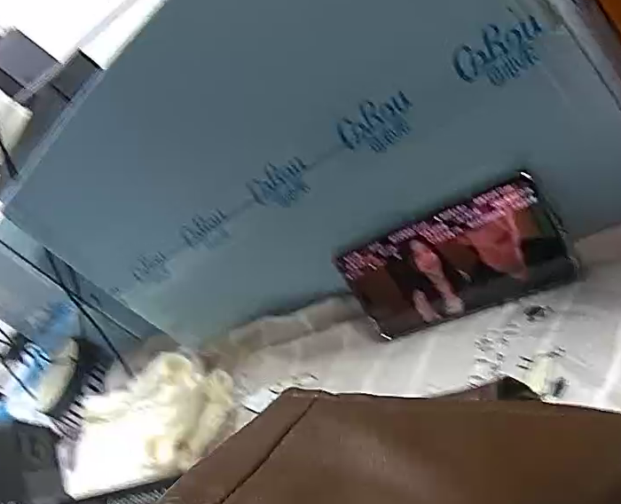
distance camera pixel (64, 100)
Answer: 48.2 centimetres
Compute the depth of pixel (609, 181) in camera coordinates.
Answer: 34.3 centimetres
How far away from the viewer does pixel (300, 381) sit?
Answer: 49.9 centimetres
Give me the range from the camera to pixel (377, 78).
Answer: 34.6 centimetres
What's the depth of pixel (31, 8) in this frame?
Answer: 247.7 centimetres
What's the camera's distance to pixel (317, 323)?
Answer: 50.9 centimetres
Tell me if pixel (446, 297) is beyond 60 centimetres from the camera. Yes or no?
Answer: No
